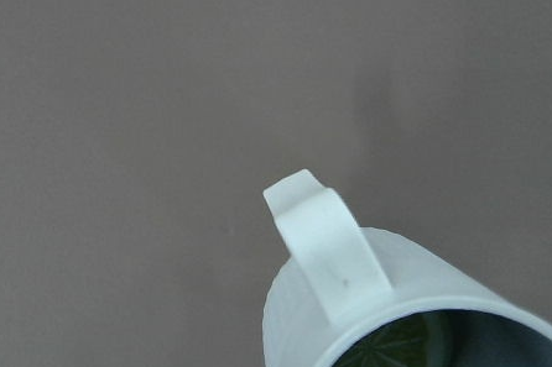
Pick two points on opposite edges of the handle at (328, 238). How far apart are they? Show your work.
True span ~ 2.0 cm
Edge pixels: (294, 258), (356, 224)
Span in the image = sqrt((356 - 294)**2 + (258 - 224)**2) = 71 px
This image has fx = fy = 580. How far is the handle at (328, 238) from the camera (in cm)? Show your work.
Distance = focal length * true span / span in the image = 580 * 2.0 / 71 = 16.3 cm
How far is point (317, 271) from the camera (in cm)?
16.7
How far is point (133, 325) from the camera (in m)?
0.273
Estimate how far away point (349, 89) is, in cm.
26.8
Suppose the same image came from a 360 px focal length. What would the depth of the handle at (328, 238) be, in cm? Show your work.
Distance = focal length * true span / span in the image = 360 * 2.0 / 71 = 10.1 cm
